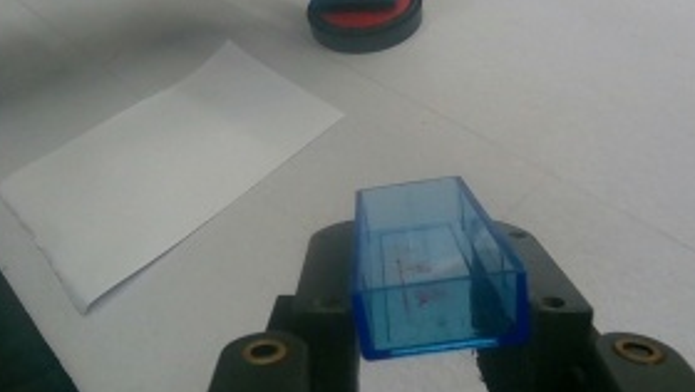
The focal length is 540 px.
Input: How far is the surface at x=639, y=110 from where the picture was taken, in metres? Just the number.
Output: 0.255
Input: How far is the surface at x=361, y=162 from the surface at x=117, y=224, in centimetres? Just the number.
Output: 11.8
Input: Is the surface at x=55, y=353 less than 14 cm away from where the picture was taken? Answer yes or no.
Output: no
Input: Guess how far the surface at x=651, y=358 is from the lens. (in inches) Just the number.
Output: 2.7
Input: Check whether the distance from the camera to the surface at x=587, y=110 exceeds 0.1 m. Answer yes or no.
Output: yes
